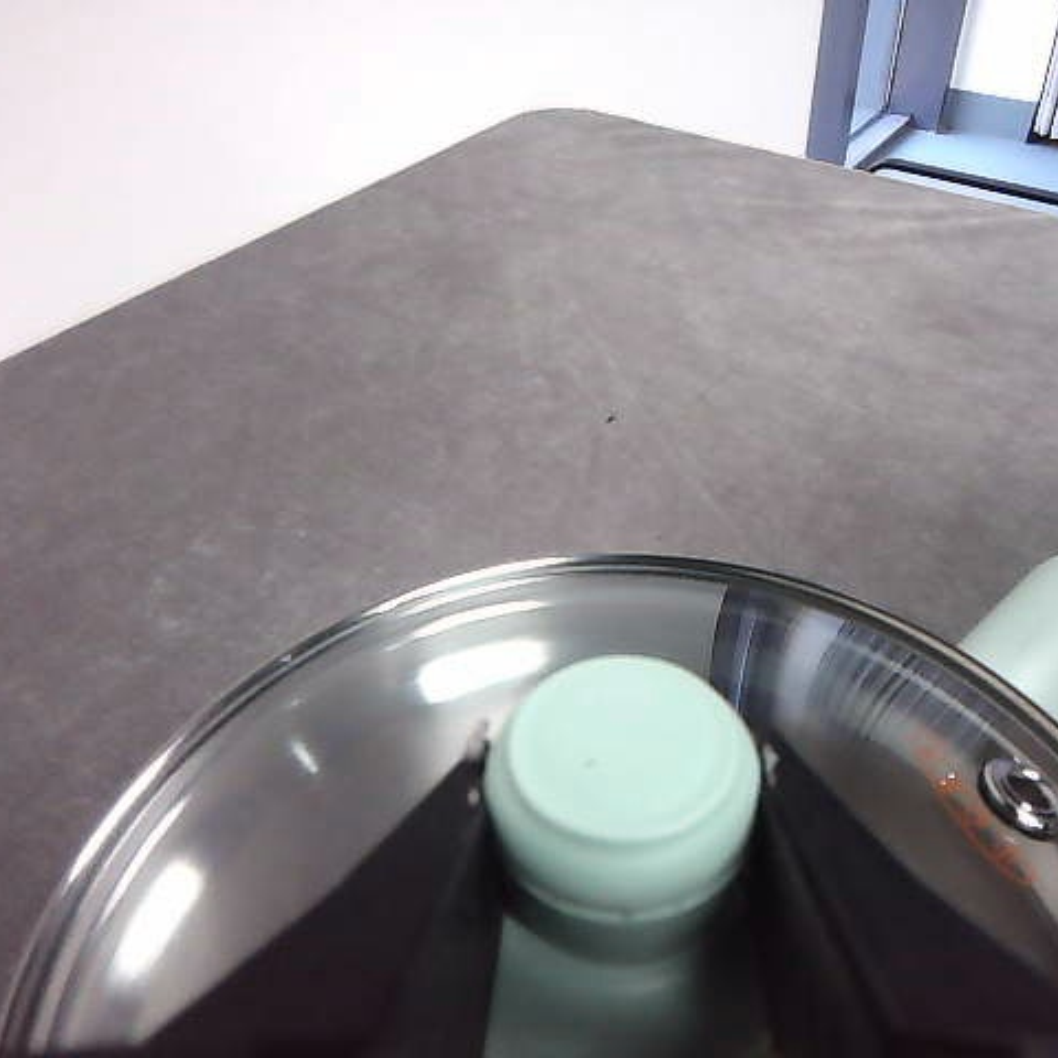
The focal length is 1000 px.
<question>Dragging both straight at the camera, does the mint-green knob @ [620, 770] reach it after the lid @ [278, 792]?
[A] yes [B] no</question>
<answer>B</answer>
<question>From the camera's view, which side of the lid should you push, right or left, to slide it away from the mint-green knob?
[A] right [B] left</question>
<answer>A</answer>
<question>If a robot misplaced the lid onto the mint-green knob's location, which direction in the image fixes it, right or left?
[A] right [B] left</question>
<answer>B</answer>
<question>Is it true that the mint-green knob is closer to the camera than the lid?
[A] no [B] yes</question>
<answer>B</answer>
